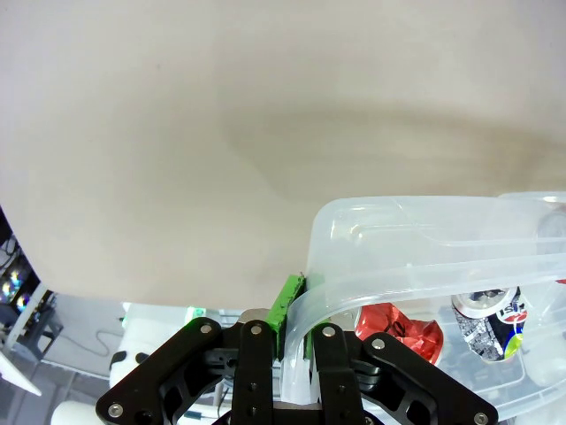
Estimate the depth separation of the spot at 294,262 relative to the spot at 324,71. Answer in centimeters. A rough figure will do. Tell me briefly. About 13 centimetres.
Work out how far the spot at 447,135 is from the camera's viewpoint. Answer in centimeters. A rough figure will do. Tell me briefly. 29 centimetres, roughly.
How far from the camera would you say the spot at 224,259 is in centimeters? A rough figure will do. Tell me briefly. Close to 39 centimetres.
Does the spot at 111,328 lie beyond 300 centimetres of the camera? no
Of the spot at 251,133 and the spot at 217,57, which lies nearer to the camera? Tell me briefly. The spot at 217,57 sits closer.
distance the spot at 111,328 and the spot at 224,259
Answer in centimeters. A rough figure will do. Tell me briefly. That's roughly 214 centimetres.
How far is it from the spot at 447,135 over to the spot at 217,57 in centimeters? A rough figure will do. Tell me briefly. My estimate is 23 centimetres.
